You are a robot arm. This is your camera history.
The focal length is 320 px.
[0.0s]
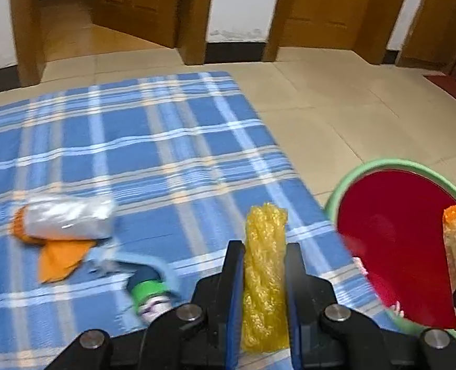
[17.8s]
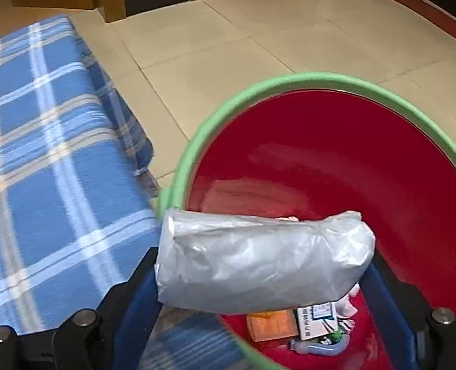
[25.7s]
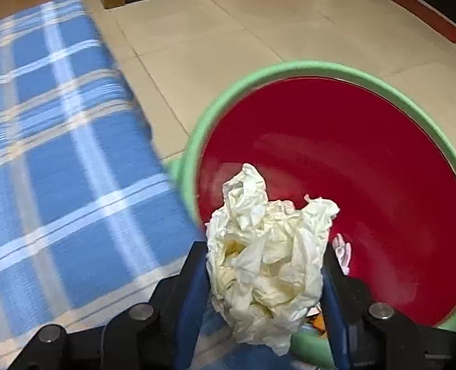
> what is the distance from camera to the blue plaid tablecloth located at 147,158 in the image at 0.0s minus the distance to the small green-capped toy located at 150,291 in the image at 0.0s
111mm more distance.
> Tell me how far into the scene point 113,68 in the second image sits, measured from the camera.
Maybe 1134mm.
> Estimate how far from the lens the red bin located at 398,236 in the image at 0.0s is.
I'd estimate 445mm.
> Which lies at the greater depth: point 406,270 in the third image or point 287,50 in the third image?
Point 287,50 in the third image is deeper.
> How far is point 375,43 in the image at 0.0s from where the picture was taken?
That's 1961mm.
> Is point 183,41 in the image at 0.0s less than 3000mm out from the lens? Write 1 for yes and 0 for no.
1
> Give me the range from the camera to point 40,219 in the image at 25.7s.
Point 40,219 in the image at 25.7s sits about 150mm away.
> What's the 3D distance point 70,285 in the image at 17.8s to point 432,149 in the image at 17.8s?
I get 284mm.
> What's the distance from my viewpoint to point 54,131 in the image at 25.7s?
Close to 181mm.
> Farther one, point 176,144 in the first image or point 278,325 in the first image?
It's point 176,144 in the first image.
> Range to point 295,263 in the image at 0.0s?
Maybe 104mm.
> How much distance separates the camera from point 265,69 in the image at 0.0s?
The depth is 1696mm.
